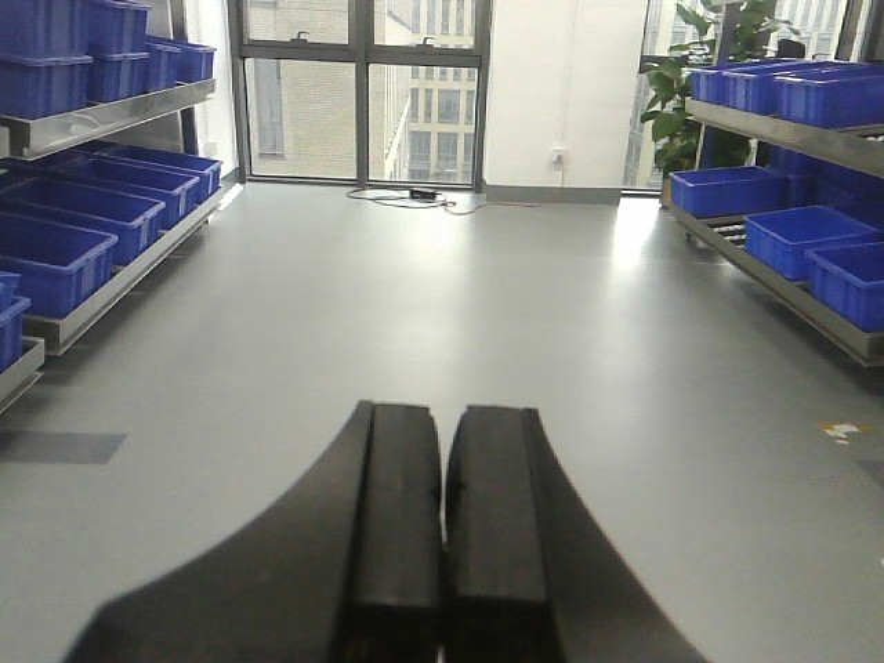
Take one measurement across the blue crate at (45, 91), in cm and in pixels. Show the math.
Physical span: about 14.3 cm
Edges: (45, 115), (46, 59)
Apparent span = sqrt((46 - 45)^2 + (115 - 59)^2) = 56 px
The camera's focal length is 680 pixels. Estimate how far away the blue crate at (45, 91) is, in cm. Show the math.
Depth = focal length * physical span / apparent span = 680 * 14.3 / 56 = 173.6 cm
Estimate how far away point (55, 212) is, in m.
2.276
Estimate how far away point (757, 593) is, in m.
1.305
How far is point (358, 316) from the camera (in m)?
2.522
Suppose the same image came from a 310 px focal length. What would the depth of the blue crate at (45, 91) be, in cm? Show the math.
Depth = focal length * physical span / apparent span = 310 * 14.3 / 56 = 79.2 cm
